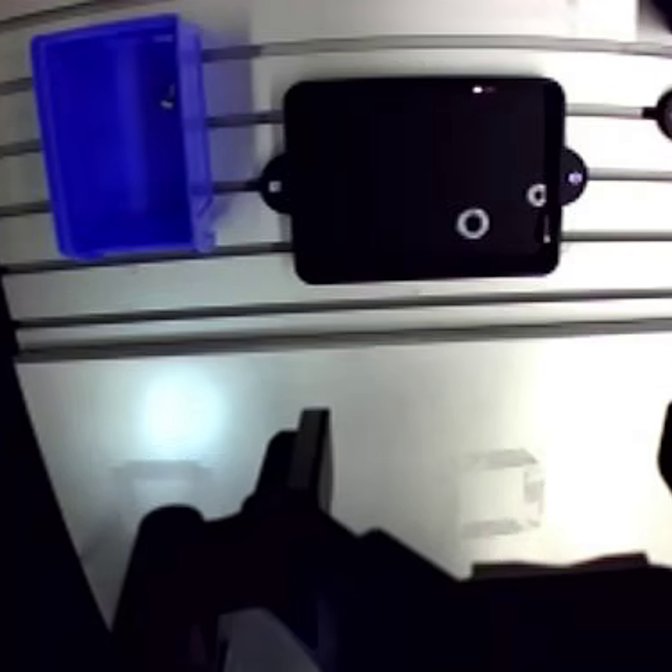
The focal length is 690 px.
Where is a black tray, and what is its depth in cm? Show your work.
Pixel: (376, 159)
Edge pixels: (419, 77), (424, 279)
Span in pixels = sqrt((424 - 419)**2 + (279 - 77)**2) = 202 px
Actual span ~ 15.0 cm
Distance = focal length * actual span / span in pixels = 690 * 15.0 / 202 = 51.2 cm
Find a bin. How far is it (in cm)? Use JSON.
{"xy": [117, 233], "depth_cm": 46.6}
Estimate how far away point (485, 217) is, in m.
0.50
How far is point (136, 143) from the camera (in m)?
0.48
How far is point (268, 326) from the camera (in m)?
0.54
